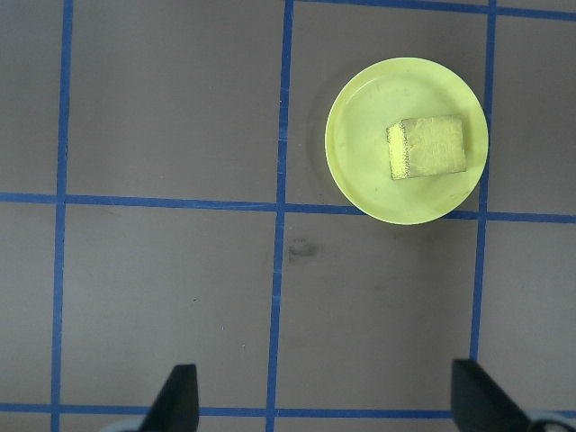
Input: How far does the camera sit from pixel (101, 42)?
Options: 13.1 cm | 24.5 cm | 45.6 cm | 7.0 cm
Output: 45.6 cm
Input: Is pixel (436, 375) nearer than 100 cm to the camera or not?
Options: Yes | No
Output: Yes
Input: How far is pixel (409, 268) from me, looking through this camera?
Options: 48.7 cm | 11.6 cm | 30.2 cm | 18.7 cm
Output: 48.7 cm
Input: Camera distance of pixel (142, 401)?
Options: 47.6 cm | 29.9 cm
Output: 47.6 cm
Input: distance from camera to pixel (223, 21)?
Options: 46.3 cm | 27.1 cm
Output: 46.3 cm
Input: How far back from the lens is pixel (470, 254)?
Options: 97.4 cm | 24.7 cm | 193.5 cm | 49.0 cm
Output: 49.0 cm
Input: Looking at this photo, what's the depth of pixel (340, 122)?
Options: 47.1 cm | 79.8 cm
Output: 47.1 cm
